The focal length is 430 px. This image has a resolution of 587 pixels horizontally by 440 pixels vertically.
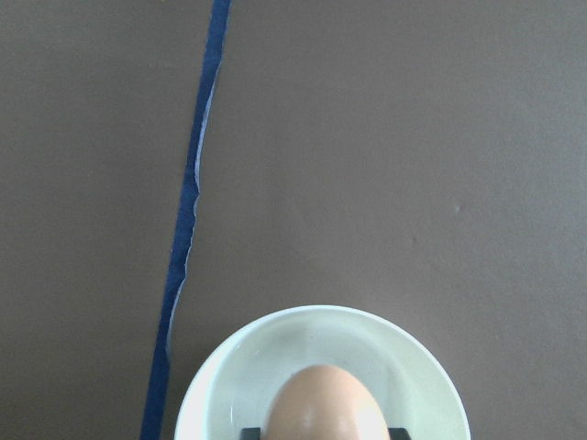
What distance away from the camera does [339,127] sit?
0.23m

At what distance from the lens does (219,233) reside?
0.23 m

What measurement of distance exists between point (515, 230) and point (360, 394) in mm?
128

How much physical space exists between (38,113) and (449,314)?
24.5cm

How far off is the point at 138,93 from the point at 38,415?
6.92 inches

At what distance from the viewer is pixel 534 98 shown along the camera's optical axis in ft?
0.77

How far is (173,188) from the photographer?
22.8 centimetres

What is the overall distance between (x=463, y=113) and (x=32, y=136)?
0.23m

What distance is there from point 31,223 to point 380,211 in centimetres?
18.5

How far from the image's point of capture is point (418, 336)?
0.22 m

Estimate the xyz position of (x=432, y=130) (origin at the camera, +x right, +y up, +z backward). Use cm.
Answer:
(7.5, 5.0, -23.1)

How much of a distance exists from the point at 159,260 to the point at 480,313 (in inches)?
6.71

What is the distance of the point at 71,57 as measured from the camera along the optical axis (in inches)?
9.19

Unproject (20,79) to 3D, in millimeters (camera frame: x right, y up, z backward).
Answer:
(-150, 79, -233)

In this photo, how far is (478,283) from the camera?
0.736 feet

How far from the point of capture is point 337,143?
230 mm

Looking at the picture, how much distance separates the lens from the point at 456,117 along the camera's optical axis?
23.2 cm

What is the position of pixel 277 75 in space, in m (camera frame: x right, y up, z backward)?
(-0.009, 0.080, -0.233)
